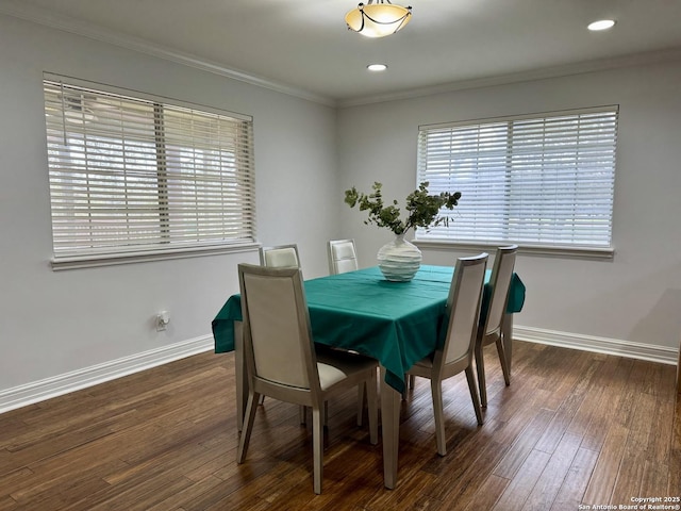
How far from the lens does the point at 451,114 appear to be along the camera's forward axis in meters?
4.64

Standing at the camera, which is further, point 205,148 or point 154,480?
point 205,148

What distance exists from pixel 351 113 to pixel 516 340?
304 cm

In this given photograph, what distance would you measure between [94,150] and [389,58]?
2355mm

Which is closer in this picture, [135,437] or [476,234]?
[135,437]

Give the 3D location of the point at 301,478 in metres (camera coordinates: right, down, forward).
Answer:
(-0.18, 1.03, 2.14)

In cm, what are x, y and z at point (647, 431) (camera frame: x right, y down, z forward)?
(171, 98, 256)

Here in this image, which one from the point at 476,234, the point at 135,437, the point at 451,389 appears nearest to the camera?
the point at 135,437

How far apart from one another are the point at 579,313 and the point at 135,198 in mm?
3843

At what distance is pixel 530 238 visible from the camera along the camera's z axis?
4309 millimetres

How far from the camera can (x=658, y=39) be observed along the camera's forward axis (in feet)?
10.8

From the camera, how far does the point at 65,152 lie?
310 cm

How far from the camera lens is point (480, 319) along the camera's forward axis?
280 cm

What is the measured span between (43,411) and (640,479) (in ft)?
10.8

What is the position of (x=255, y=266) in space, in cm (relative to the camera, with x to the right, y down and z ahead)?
(-36, 5, 198)

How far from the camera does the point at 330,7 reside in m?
2.76

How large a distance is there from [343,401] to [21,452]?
1771mm

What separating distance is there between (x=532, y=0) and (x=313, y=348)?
7.67ft

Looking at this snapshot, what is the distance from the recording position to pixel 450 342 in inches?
90.7

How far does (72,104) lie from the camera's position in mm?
3129

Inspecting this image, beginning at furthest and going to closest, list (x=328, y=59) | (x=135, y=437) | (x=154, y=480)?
(x=328, y=59)
(x=135, y=437)
(x=154, y=480)

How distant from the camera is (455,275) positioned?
7.37ft
